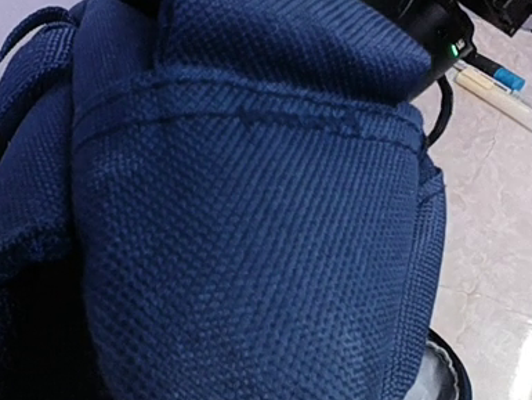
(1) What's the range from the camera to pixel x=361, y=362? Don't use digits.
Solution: Five centimetres.
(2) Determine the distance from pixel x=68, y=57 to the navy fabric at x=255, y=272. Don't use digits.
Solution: Four centimetres.
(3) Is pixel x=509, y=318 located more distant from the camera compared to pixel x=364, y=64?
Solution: Yes.
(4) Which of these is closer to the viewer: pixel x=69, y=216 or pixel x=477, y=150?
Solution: Pixel x=69, y=216.
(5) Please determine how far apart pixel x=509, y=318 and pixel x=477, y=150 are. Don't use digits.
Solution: Nineteen centimetres.
